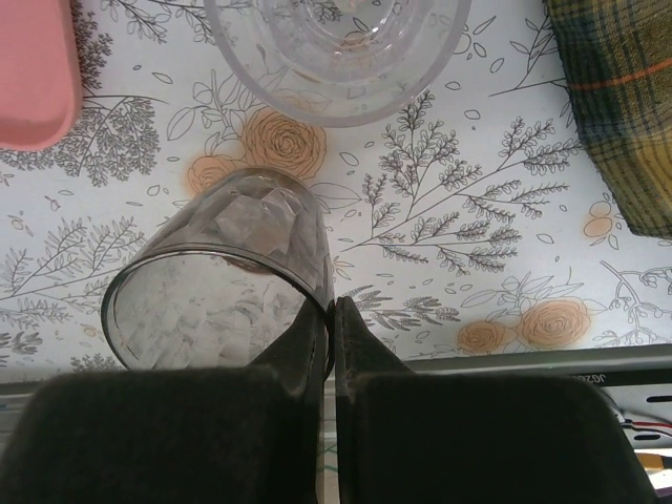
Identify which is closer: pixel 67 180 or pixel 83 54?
pixel 83 54

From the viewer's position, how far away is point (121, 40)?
17.1 centimetres

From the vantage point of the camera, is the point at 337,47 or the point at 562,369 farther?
the point at 562,369

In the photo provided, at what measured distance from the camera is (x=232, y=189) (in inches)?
6.14

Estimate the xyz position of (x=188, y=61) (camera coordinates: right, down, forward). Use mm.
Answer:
(-63, -80, 174)

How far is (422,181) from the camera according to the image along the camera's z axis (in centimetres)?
19.5

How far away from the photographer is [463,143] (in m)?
0.184

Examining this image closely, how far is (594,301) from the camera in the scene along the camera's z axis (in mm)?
226

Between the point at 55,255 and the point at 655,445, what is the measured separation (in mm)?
403

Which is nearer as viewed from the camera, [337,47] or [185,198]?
[337,47]

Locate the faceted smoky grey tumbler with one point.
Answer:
(226, 282)

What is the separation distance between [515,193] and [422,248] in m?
0.052

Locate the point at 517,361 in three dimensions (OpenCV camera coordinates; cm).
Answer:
(11.0, 6.9, 25.3)

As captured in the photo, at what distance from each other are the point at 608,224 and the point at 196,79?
204mm

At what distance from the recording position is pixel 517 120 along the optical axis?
176mm

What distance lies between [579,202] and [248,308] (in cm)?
16.0

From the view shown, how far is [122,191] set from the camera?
21.2 centimetres

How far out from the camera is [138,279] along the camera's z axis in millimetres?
128
